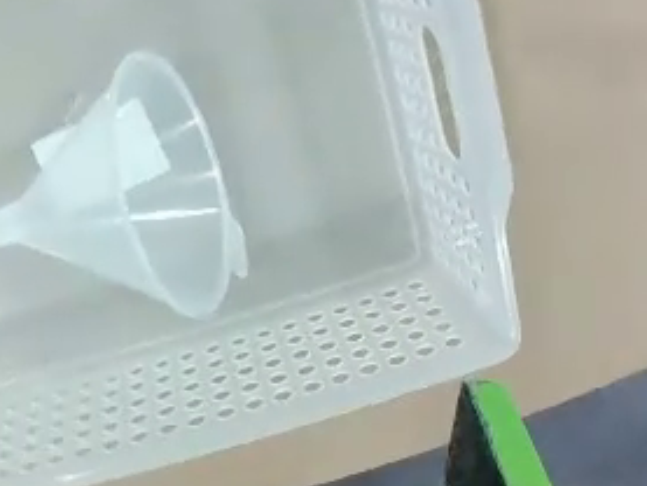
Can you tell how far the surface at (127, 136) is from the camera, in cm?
Close to 34.4 cm.
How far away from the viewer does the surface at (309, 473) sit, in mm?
Estimated at 427 mm.
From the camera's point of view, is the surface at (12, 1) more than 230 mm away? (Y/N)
Y
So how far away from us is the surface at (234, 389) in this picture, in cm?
About 34.6 cm from the camera.
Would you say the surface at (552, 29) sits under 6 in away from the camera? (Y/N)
N
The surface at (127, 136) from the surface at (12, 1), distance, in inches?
They're about 2.9 in apart.
